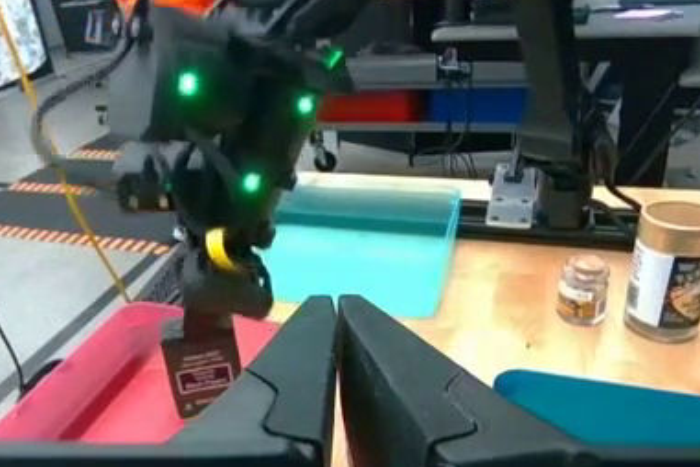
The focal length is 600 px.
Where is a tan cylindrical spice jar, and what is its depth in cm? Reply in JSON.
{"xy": [682, 227], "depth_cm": 46.7}
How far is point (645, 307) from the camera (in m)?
0.51
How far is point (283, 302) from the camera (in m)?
0.63
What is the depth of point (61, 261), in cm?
269.2
